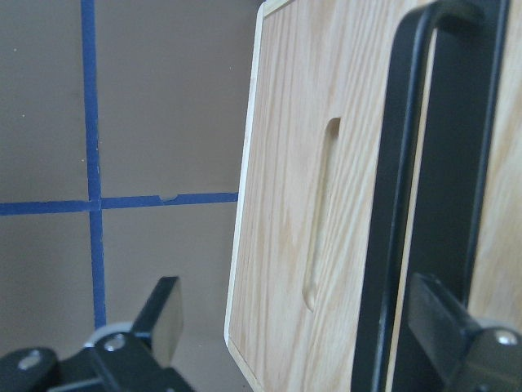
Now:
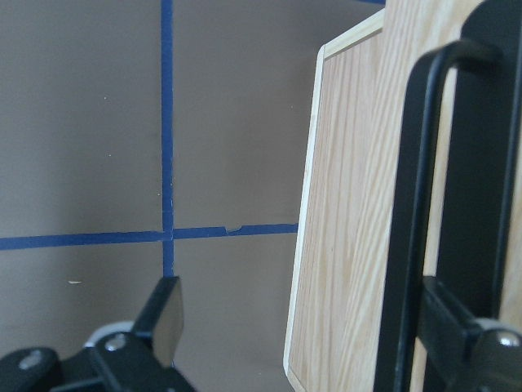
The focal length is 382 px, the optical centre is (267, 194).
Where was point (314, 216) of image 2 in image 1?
[253, 184]
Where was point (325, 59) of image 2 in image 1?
[264, 17]
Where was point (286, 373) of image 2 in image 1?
[227, 344]
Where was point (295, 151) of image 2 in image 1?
[234, 116]
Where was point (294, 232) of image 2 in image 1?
[234, 201]
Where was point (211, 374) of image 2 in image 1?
hidden
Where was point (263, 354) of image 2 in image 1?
[203, 326]
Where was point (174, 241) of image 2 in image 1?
[103, 211]
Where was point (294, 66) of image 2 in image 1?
[232, 24]
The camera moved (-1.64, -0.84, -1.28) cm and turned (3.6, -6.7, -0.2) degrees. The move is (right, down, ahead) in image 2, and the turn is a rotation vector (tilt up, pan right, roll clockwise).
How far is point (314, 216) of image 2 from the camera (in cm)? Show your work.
Match in image 1: (253, 184)
Lens distortion: small
With the camera's turn undone = (253, 184) rotated by (-3.6, 6.7, 0.2) degrees = (298, 208)
Disparity in x = 298 - 314 = -16 px
Pixels from centre = 298 - 267 = 31 px
Depth = (focal length * move right - pixels from centre * move ahead) / disparity = (382 * (-1.64) - 31 * (-1.28)) / (-16) = (-626.48 - (-39.68)) / (-16) = -586.8 / (-16) = 36.7 cm
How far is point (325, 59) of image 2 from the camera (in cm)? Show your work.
Match in image 1: (264, 17)
Lens distortion: small
With the camera's turn undone = (264, 17) rotated by (-3.6, 6.7, 0.2) degrees = (309, 45)
Disparity in x = 309 - 325 = -16 px
Pixels from centre = 309 - 267 = 42 px
Depth = (focal length * move right - pixels from centre * move ahead) / disparity = (382 * (-1.64) - 42 * (-1.28)) / (-16) = (-626.48 - (-53.76)) / (-16) = -572.72 / (-16) = 35.8 cm
